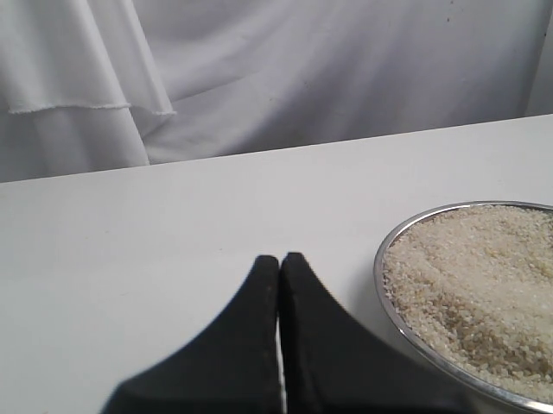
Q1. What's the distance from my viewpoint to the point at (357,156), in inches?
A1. 24.1 inches.

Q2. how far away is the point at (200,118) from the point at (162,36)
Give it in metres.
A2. 0.170 metres.

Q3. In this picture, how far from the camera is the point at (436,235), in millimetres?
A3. 378 millimetres.

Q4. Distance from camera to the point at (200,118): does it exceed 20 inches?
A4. Yes.

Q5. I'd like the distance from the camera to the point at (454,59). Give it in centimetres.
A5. 91.1 centimetres.

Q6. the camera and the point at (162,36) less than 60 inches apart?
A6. Yes.

